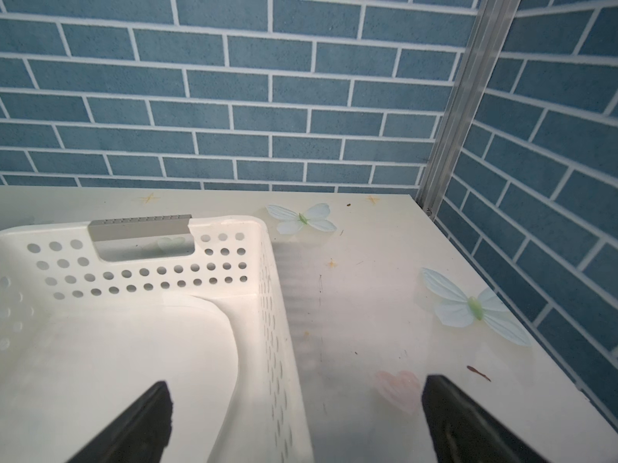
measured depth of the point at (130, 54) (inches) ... 15
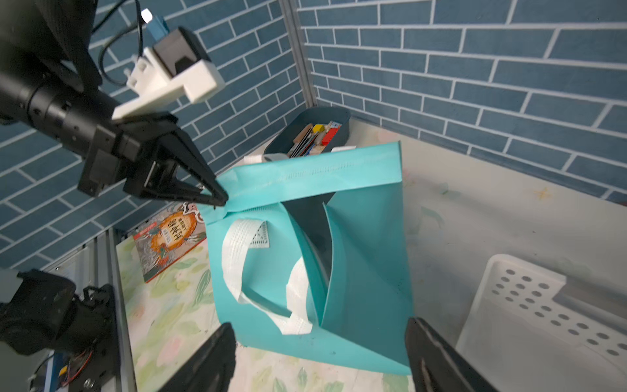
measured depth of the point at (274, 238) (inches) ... 9
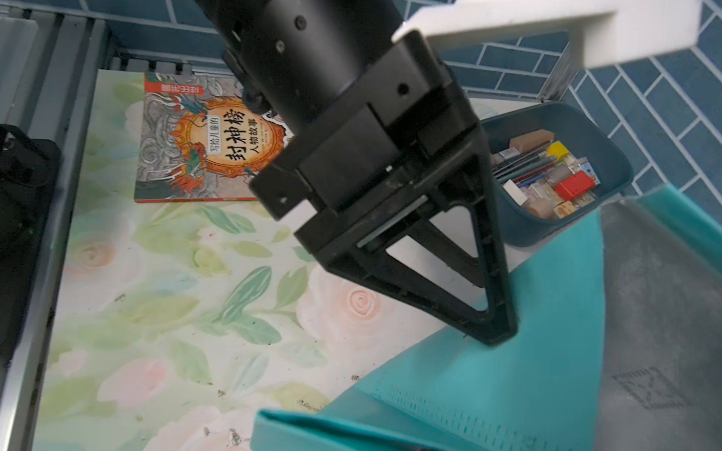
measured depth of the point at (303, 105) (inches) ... 5
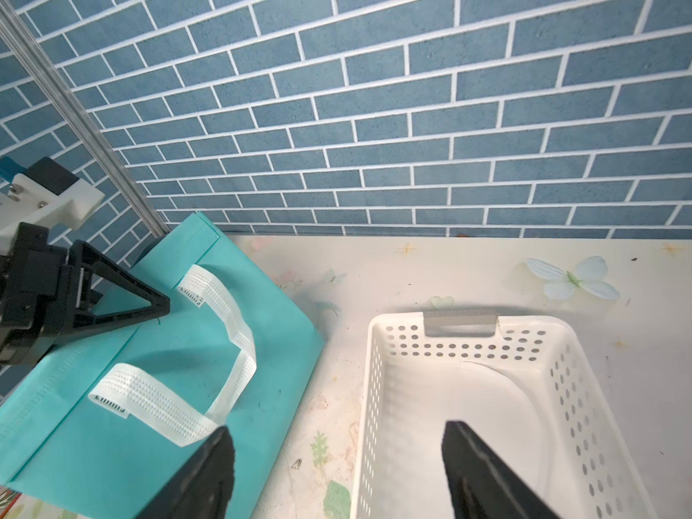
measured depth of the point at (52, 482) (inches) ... 8
